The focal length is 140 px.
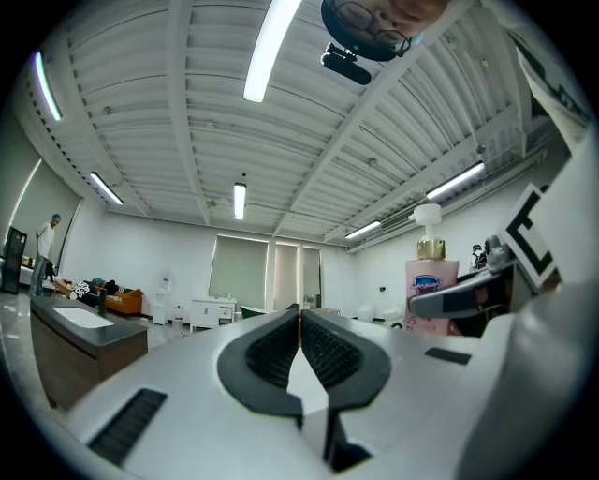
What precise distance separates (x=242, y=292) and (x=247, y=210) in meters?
2.285

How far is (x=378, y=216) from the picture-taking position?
11.857 feet

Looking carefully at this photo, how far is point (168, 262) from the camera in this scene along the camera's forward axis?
3.053 m

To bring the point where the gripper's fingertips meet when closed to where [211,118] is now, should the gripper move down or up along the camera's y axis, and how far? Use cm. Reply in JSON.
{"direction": "up", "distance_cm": 158.4}

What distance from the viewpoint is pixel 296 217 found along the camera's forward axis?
3.819m

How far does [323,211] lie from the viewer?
350.9 cm

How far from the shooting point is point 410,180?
2193mm

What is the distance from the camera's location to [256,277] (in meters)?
4.060

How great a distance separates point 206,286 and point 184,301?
714mm

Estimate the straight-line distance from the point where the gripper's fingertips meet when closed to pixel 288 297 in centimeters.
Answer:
455.1

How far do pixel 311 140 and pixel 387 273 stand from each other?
441.1 centimetres

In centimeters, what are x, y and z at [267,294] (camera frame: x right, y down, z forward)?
(-91.9, 162.7, 395.6)

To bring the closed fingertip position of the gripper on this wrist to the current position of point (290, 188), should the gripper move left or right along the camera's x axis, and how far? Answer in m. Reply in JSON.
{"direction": "left", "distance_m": 0.163}

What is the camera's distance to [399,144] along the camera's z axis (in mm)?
1630

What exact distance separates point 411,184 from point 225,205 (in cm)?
407.3

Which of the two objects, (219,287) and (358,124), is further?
(219,287)

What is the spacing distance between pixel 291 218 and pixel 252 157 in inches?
83.43

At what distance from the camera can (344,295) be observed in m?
4.869

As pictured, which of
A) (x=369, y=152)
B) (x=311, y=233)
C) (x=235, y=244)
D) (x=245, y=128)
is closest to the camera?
(x=245, y=128)

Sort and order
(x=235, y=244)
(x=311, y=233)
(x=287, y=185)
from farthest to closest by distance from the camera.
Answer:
(x=311, y=233) > (x=235, y=244) > (x=287, y=185)

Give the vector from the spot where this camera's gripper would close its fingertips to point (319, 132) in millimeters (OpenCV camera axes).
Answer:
(273, -1477, 1504)

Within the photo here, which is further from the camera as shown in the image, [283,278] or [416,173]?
[283,278]

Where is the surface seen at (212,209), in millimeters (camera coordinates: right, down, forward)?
(-2205, -775, 3292)

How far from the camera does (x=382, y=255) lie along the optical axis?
14.530 ft

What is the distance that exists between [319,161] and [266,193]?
4.444ft

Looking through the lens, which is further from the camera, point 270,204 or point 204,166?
point 270,204

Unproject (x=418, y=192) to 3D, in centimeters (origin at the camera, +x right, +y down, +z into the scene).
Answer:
(271.8, -106.1, 254.7)
